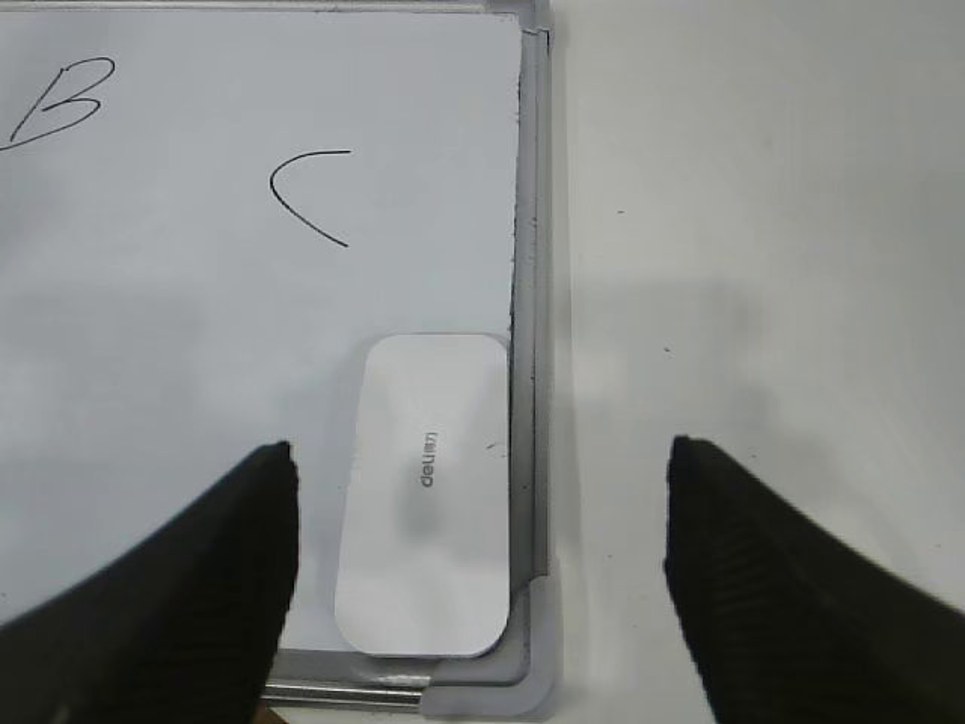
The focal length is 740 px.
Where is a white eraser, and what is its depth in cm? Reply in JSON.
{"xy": [425, 492], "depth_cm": 27.2}
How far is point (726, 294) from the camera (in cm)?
37.1
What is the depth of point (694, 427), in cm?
32.9
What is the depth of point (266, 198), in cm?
40.6
